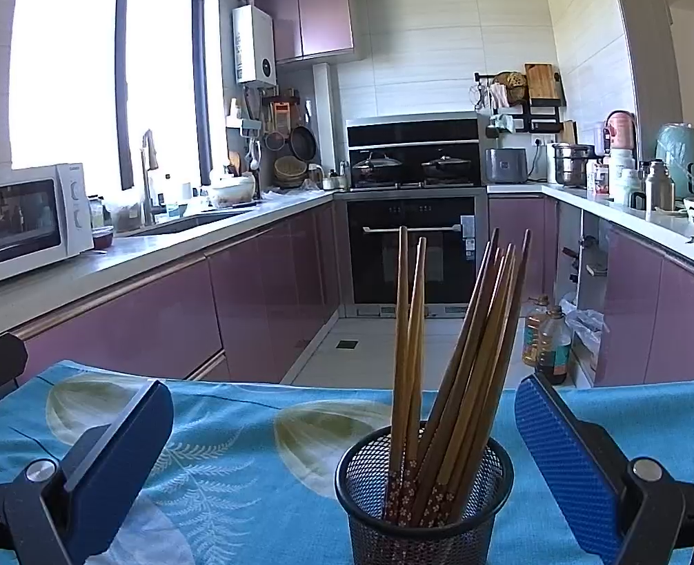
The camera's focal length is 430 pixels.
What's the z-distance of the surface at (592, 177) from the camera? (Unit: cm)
175cm or so.
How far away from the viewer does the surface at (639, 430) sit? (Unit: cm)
The camera is 31cm from the surface at (639, 430).
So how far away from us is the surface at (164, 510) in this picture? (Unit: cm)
Roughly 27cm.
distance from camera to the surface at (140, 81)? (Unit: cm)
That's 178cm.
